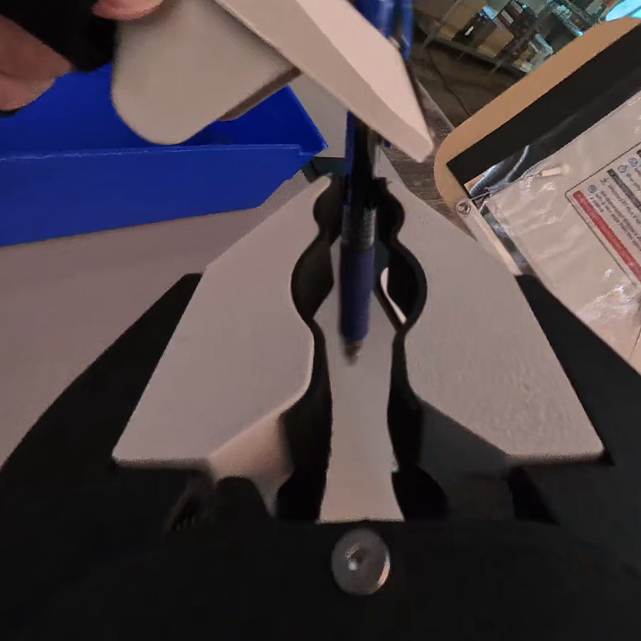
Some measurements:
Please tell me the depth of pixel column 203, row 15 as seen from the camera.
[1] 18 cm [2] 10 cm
2
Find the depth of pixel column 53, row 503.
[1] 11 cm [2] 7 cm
2
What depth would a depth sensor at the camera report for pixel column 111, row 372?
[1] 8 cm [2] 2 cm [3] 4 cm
1
